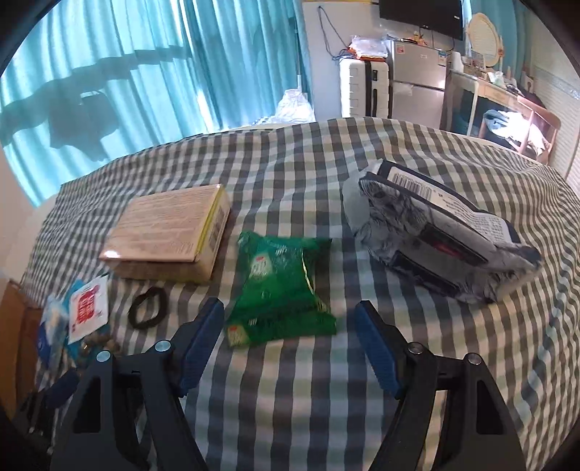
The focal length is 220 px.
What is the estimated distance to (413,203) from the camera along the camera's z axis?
89 mm

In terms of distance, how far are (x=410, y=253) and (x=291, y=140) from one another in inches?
6.23

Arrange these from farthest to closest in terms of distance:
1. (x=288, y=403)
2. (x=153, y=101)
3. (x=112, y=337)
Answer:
1. (x=153, y=101)
2. (x=112, y=337)
3. (x=288, y=403)

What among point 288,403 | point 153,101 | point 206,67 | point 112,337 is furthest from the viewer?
point 206,67

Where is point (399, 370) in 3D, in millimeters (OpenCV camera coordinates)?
(38, 44, 61)

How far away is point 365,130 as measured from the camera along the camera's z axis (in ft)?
0.62

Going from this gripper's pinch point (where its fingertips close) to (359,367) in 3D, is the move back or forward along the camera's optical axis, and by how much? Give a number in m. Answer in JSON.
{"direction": "back", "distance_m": 0.029}

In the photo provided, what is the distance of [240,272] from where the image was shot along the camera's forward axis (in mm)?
150

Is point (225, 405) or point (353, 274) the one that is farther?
point (353, 274)

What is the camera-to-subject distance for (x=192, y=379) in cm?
6.5

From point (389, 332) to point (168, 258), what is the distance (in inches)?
5.13

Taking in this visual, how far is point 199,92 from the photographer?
4.777 feet

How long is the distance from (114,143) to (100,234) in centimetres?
95.5

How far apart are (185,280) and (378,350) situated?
128mm

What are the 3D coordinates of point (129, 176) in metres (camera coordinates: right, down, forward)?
(-0.226, -0.093, 0.244)

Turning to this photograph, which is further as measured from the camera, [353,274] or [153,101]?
[153,101]

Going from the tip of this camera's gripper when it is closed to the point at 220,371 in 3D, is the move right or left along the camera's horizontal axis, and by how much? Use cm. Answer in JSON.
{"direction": "left", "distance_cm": 4.1}

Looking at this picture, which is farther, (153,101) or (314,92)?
(314,92)

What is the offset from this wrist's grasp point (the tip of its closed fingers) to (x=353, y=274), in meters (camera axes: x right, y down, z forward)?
(0.040, -0.016, 0.009)

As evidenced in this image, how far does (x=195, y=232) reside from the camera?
0.14 meters

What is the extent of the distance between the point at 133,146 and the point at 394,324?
4.342ft

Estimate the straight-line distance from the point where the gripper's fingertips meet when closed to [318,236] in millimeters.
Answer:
54

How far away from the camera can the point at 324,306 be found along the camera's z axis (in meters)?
0.12

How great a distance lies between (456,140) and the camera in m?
0.18

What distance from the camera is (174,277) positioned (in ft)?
0.47

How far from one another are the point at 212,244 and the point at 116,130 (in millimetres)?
1151

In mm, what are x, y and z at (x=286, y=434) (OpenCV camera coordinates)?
(-2, 98, 83)
